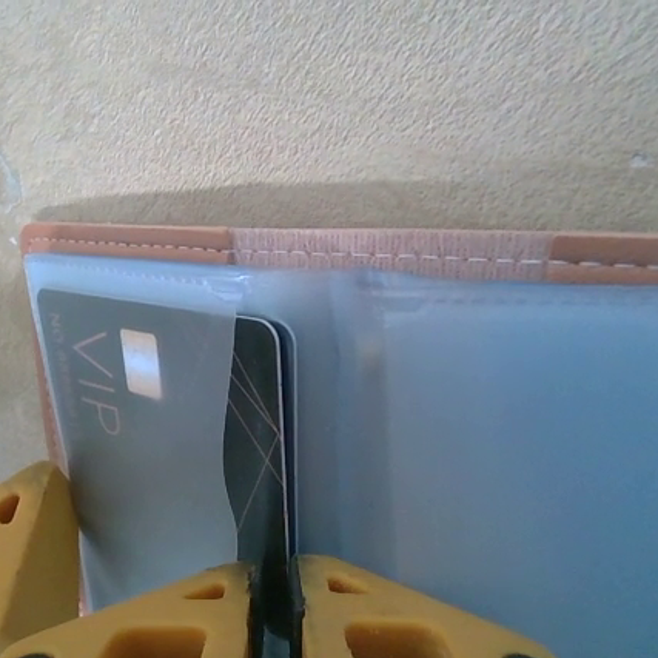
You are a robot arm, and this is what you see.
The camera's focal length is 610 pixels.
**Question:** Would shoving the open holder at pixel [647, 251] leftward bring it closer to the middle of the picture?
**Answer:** yes

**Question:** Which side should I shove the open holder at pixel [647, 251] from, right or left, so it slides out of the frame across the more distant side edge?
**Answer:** right

